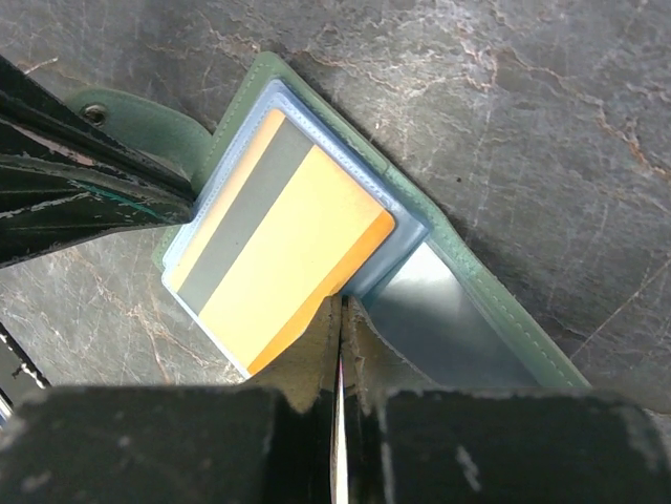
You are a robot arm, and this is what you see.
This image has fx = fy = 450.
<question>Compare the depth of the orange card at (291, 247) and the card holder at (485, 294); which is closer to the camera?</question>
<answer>The card holder.</answer>
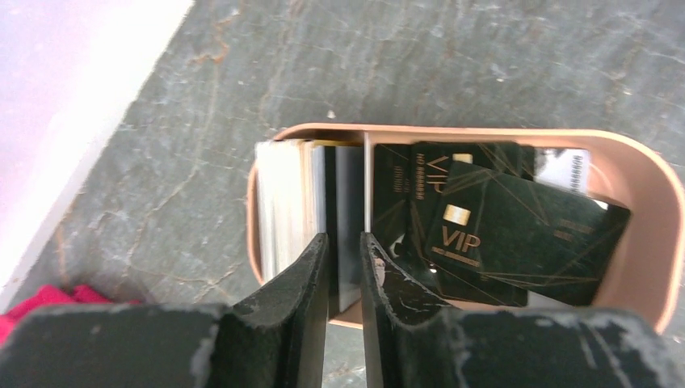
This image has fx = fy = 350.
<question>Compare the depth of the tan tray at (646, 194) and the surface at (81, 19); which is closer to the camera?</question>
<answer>The tan tray at (646, 194).</answer>
